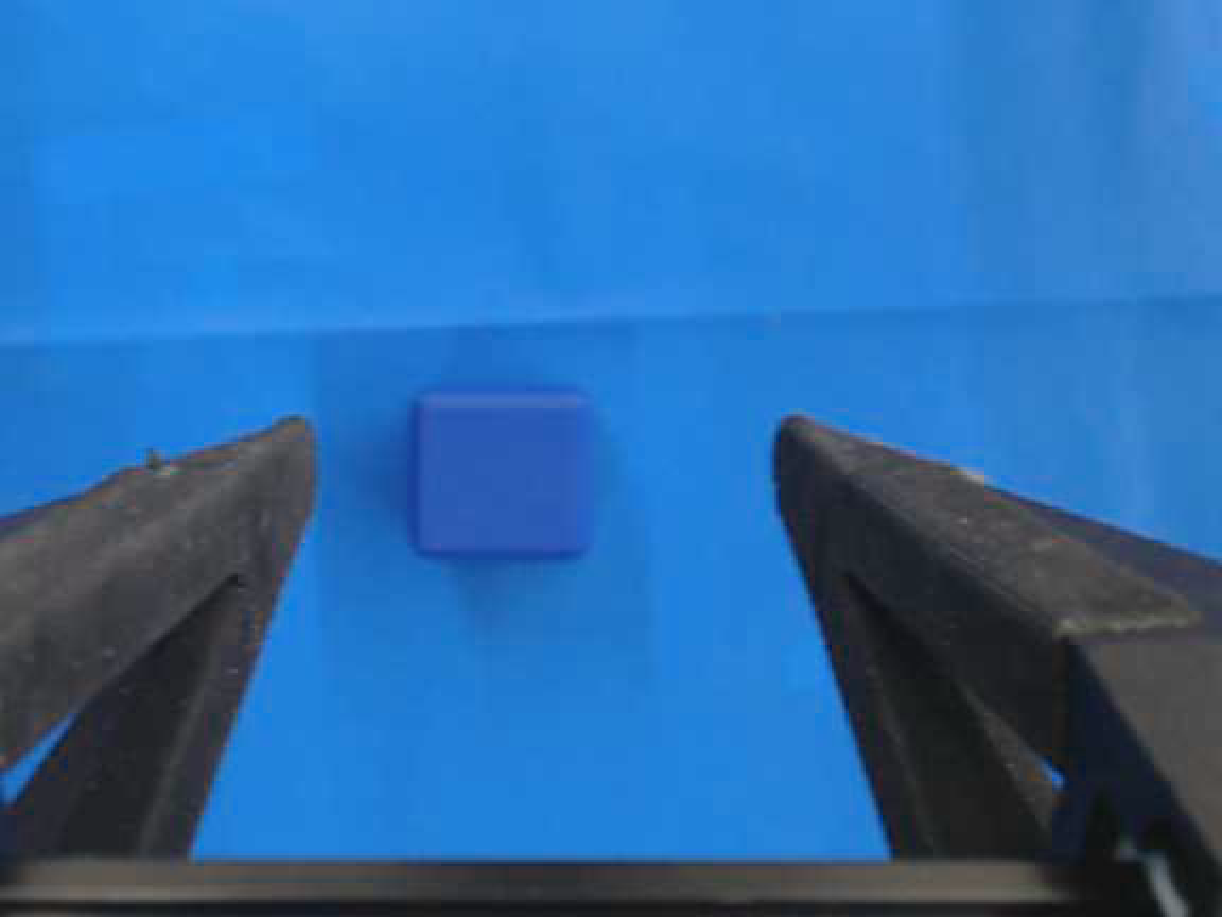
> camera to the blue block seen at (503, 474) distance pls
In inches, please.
12 in or so.
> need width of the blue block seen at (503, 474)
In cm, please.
Roughly 4 cm.
